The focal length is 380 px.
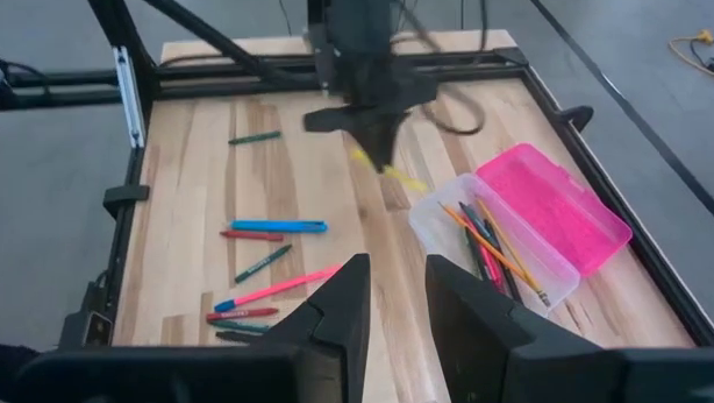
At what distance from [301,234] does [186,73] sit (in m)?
0.404

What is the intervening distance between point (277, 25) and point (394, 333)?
7.852ft

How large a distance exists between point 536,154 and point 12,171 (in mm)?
2051

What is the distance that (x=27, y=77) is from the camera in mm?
656

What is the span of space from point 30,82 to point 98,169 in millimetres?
1163

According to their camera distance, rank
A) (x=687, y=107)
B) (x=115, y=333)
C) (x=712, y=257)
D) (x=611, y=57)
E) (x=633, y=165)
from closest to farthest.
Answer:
(x=115, y=333) → (x=712, y=257) → (x=633, y=165) → (x=687, y=107) → (x=611, y=57)

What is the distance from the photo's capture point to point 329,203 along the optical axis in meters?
0.575

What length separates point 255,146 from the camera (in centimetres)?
63.2

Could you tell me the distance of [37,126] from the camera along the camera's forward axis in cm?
179.3

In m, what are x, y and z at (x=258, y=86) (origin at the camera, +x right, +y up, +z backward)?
(-0.182, 0.212, -0.704)

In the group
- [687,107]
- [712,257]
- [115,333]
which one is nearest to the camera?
[115,333]

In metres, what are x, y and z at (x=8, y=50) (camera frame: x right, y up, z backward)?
(-1.899, 0.822, -2.081)

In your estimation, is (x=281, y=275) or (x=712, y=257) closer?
(x=281, y=275)

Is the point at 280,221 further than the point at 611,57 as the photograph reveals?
No

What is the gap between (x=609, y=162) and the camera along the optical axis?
1.929m

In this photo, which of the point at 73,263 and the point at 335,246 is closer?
the point at 335,246

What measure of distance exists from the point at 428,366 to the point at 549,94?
0.585 m

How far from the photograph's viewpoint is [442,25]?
8.568 feet

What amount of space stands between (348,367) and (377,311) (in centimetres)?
43.6

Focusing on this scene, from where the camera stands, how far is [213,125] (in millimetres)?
655

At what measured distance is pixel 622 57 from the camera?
251.5 centimetres

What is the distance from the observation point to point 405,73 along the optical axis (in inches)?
16.51

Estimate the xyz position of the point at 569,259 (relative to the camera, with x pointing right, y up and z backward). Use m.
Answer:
(0.308, -0.083, -0.540)
